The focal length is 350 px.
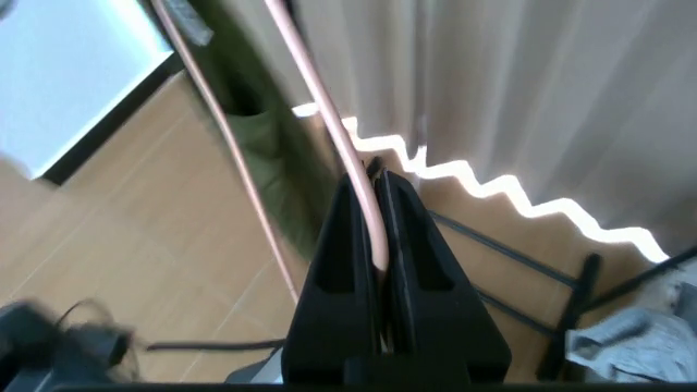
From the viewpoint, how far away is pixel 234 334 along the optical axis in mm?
1140

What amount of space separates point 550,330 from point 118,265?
4.832ft

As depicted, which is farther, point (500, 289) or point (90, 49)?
point (90, 49)

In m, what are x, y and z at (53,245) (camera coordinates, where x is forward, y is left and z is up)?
(1.416, 1.169, -0.203)

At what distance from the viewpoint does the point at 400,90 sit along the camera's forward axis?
100.0cm

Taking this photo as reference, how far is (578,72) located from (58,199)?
1910 mm

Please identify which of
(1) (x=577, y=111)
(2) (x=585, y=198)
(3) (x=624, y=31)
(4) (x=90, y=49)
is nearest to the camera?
(3) (x=624, y=31)

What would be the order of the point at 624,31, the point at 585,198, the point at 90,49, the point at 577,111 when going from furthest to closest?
1. the point at 90,49
2. the point at 585,198
3. the point at 577,111
4. the point at 624,31

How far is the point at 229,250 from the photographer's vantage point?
1.270m

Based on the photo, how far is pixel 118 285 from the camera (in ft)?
4.233

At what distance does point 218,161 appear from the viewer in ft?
4.656

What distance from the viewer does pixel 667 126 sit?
72.2 centimetres

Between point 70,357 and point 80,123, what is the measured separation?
1.643m

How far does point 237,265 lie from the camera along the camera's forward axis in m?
1.242

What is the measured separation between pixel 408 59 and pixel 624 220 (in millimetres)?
795

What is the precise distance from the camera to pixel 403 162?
124.6 cm

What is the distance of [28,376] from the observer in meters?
0.408

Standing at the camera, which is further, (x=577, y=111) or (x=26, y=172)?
(x=26, y=172)

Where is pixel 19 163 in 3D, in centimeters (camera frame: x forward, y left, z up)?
(166.1, 153.4, 14.7)

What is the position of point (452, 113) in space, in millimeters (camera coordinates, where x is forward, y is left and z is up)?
(986, -299, 227)

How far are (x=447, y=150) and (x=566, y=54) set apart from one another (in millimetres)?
504

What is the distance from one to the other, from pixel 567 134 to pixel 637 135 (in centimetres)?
13.6

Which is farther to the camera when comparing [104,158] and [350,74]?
[104,158]
